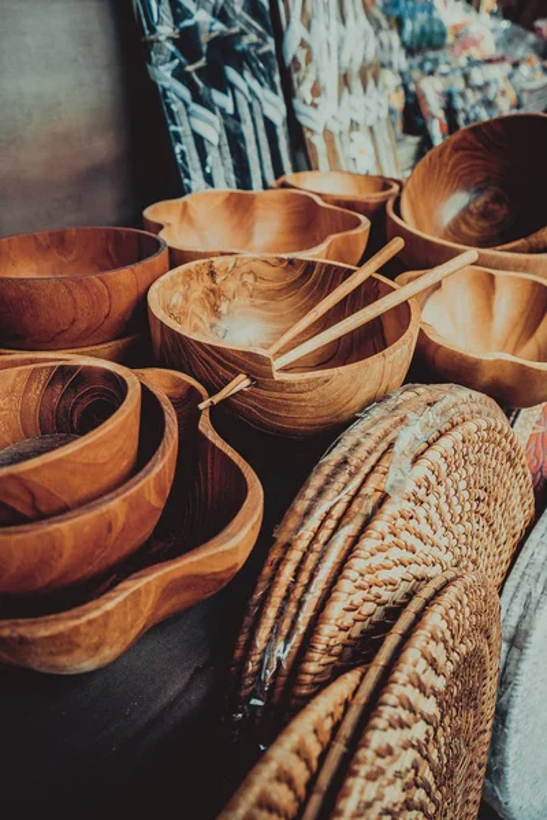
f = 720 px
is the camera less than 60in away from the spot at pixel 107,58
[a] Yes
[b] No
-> [a] Yes
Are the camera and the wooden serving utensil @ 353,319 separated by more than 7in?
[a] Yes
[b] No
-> [a] Yes
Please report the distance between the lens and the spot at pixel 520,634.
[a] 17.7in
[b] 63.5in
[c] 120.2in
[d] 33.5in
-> [a] 17.7in
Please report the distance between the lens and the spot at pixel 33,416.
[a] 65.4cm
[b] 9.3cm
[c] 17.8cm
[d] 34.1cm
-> [d] 34.1cm
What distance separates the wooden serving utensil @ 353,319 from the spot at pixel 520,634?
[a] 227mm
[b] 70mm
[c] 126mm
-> [a] 227mm
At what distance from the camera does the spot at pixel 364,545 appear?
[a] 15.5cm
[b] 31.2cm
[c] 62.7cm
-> [b] 31.2cm
